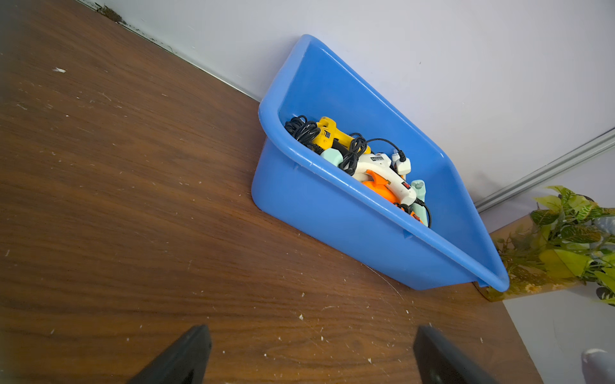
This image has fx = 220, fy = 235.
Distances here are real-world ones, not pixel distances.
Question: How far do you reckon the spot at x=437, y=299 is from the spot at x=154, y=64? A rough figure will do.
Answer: Around 603 mm

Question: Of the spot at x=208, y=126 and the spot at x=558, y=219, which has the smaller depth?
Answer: The spot at x=208, y=126

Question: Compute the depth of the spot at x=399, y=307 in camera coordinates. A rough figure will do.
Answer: Around 341 mm

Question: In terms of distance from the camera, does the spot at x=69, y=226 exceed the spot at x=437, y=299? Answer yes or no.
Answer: No

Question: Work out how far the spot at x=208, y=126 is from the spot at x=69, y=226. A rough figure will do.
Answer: Around 192 mm

